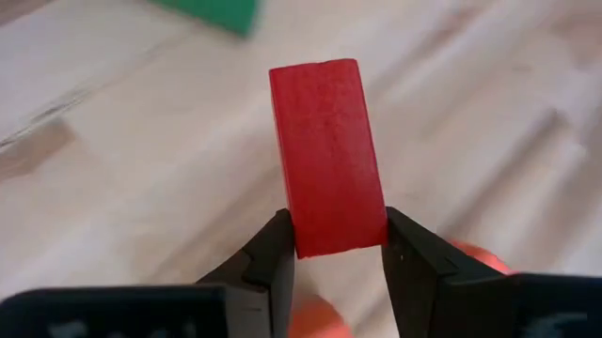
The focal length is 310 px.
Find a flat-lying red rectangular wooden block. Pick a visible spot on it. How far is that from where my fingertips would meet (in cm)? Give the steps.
Where the fingertips would meet: at (337, 221), depth ≈ 10.9 cm
Flat-lying red rectangular wooden block: at (324, 137), depth ≈ 9.8 cm
Forward = object depth - fingertip depth = 9.8 - 10.9 = -1.1 cm
Right of the fingertips ≈ -0.5 cm
Down from the fingertips ≈ -2.9 cm
Distance = √(forward² + right² + down²) = √((-1.1)² + (-0.5)² + (-2.9)²) = 3.1 cm
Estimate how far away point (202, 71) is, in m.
0.156
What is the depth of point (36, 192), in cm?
13.3
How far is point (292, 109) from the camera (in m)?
0.098
